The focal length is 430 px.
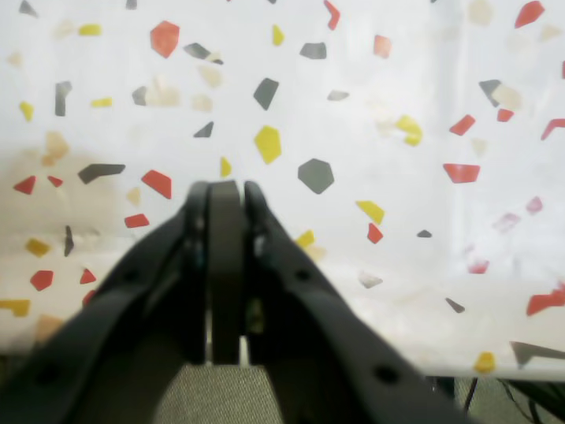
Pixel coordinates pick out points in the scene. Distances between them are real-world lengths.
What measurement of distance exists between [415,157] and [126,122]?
0.119 m

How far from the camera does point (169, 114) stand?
17.5cm

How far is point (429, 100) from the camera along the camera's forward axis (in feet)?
0.601

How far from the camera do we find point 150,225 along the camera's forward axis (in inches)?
6.87

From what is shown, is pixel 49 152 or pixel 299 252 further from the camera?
pixel 49 152

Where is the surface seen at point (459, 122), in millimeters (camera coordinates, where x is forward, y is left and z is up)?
(184, -69, 35)

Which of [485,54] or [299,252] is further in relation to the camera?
[485,54]

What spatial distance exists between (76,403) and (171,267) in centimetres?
3.7

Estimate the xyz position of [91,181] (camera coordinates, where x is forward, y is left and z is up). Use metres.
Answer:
(0.171, 0.081, 0.013)

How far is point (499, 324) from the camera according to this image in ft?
0.589

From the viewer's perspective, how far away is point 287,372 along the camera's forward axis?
0.087 metres

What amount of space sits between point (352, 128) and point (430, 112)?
0.102 ft

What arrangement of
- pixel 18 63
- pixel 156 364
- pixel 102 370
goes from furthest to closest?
pixel 18 63 → pixel 156 364 → pixel 102 370

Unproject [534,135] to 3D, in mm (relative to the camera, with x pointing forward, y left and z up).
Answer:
(187, -98, 30)

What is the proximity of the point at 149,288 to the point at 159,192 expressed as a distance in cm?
10.0

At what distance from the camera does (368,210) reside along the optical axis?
18.3 centimetres

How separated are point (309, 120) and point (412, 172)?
1.84 inches

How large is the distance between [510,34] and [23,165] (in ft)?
0.666

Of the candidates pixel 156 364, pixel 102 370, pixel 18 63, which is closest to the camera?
pixel 102 370

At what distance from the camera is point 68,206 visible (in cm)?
17.0

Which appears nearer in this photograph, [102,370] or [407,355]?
[102,370]

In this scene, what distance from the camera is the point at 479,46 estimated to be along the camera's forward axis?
184 millimetres

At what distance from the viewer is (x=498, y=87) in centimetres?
18.5
